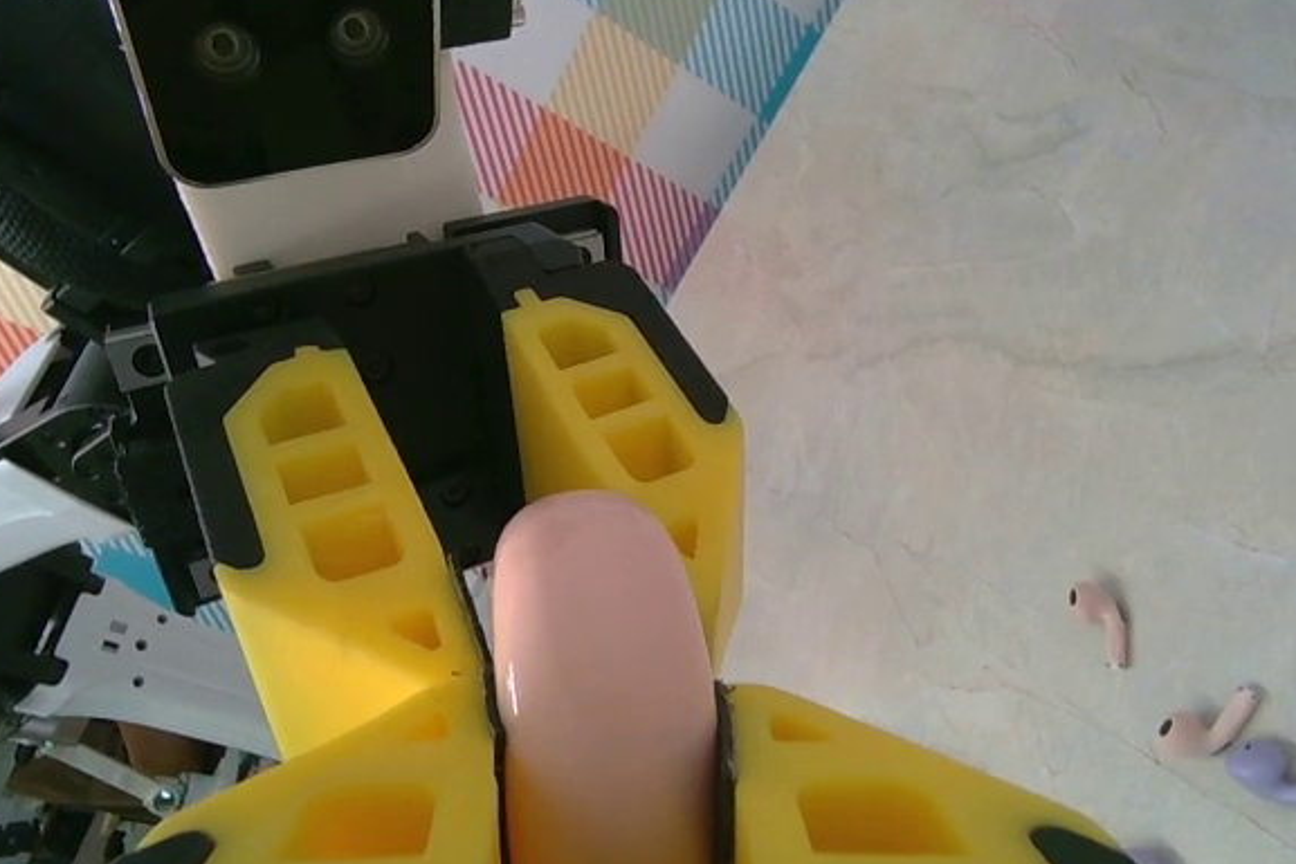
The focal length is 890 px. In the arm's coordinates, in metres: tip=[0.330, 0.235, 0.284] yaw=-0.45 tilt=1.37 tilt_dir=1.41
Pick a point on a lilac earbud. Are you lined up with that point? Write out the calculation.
Lilac earbud: at (1254, 764)
Spot straight below the gripper: right of the picture
Offset right in the picture ≈ -0.034 m
Offset up in the picture ≈ 0.067 m
Picture right, in the arm's axes = (cos(yaw), sin(yaw)) = (cos(-0.45), sin(-0.45)) = (0.900, -0.435)
Picture up, in the arm's axes = (-sin(yaw), cos(yaw)) = (0.435, 0.900)
Move = offset right * picture right + offset up * picture up = -0.034 * (0.900, -0.435) + 0.067 * (0.435, 0.900) = (-0.001, 0.075) m
Goal = tip + move = (0.330, 0.235) + (-0.001, 0.075) = (0.329, 0.310) m
Length of the move = sqrt((-0.001)^2 + 0.075^2) = 0.075 m
Lined up (within 0.02 m)? 0.075 >= 0.02, so no
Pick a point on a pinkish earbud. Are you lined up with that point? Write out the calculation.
Pinkish earbud: at (1184, 737)
Spot straight below the gripper: right of the picture
Offset right in the picture ≈ -0.049 m
Offset up in the picture ≈ 0.081 m
Picture right, in the arm's axes = (cos(yaw), sin(yaw)) = (cos(-0.45), sin(-0.45)) = (0.900, -0.435)
Picture up, in the arm's axes = (-sin(yaw), cos(yaw)) = (0.435, 0.900)
Move = offset right * picture right + offset up * picture up = -0.049 * (0.900, -0.435) + 0.081 * (0.435, 0.900) = (-0.009, 0.094) m
Goal = tip + move = (0.330, 0.235) + (-0.009, 0.094) = (0.321, 0.329) m
Length of the move = sqrt((-0.009)^2 + 0.094^2) = 0.094 m
Lined up (within 0.02 m)? 0.094 >= 0.02, so no
